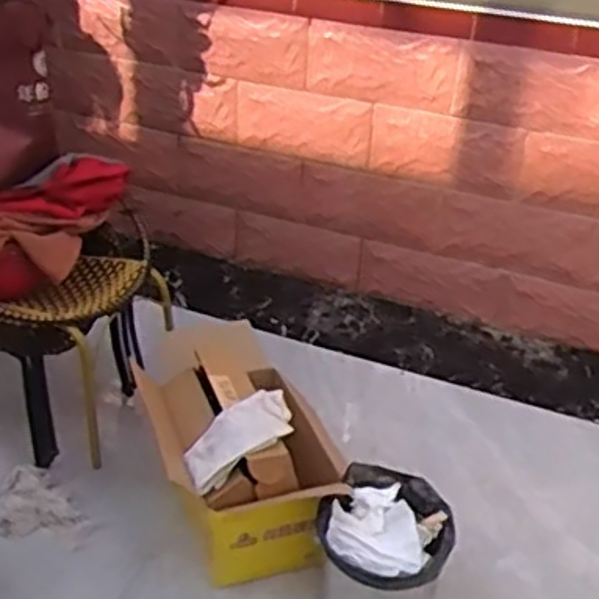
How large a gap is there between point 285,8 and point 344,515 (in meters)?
1.35

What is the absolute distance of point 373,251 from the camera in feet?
8.66

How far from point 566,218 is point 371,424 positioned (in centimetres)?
73.1

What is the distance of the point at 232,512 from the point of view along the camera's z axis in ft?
5.46

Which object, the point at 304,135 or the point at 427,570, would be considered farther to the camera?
the point at 304,135

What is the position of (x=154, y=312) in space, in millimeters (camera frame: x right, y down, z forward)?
(-328, 28, 2009)

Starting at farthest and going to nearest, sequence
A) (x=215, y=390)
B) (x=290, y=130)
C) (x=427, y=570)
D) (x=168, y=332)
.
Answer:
1. (x=290, y=130)
2. (x=168, y=332)
3. (x=215, y=390)
4. (x=427, y=570)

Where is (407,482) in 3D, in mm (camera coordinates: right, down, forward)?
(198, 337, 1702)

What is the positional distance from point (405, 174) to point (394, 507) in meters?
1.06

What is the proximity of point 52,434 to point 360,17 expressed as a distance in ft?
4.21

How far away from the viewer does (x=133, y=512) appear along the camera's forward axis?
181.4 cm

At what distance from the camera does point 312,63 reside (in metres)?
2.38

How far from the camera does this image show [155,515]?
178.9 cm

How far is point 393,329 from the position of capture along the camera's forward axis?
2.53m

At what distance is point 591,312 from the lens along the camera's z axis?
8.137 feet

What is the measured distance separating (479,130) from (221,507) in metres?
1.19

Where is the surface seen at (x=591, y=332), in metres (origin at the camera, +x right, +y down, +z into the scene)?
(0.795, 0.087, 2.526)

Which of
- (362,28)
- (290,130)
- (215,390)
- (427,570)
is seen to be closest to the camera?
(427,570)

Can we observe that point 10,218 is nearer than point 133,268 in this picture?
Yes

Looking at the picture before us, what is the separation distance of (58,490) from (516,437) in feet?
3.53

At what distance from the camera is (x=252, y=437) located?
163.9 cm

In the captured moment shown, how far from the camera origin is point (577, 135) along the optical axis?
223.2cm

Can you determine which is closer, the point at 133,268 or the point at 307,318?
the point at 133,268
